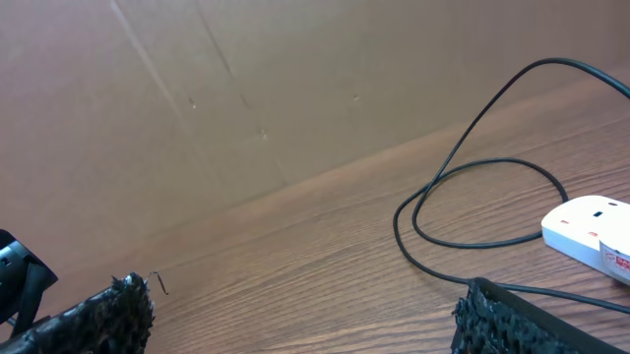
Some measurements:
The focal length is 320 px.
Left or right: where is the socket at x=591, y=228 relative to the jaws? -> Right.
Along the approach direction, how far must the gripper still advance to reach the socket at x=591, y=228? -> About 5.9 in.
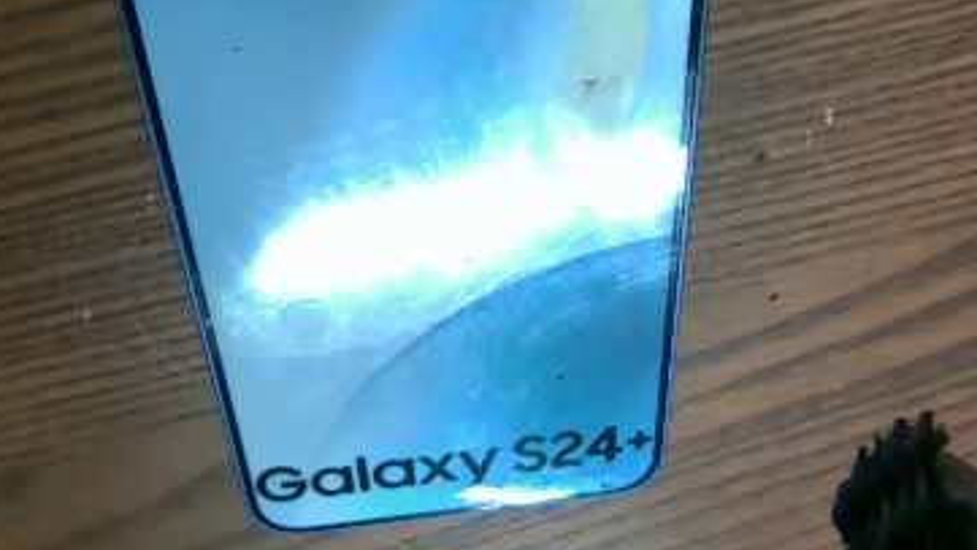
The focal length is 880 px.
Along the approach direction, how far must the gripper still advance to reach the phone at x=415, y=93? -> About 1.6 in.
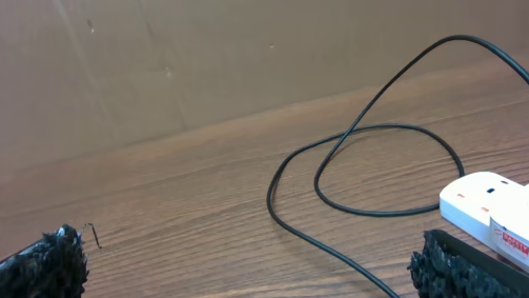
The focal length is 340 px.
Along the approach direction, how far must the gripper still advance to reach the socket at x=513, y=212? -> About 4.8 in.
